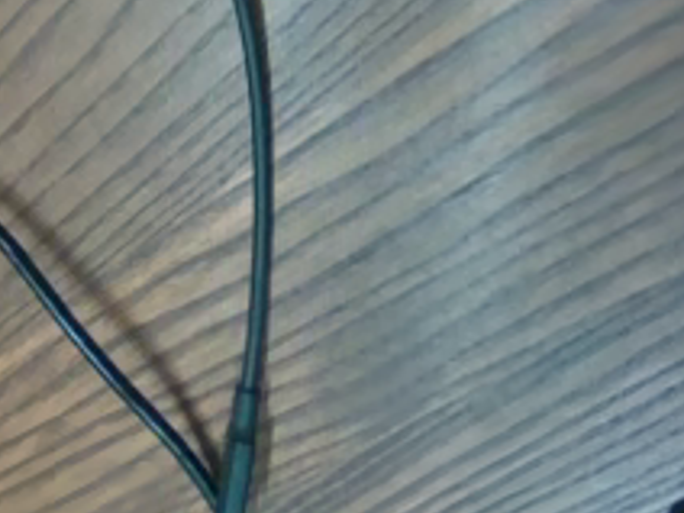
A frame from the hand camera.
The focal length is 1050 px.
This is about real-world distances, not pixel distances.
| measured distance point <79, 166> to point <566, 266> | 118 mm |
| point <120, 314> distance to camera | 272 mm |
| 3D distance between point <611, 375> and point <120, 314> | 119 mm |
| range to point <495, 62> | 228 mm |
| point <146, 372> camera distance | 276 mm |
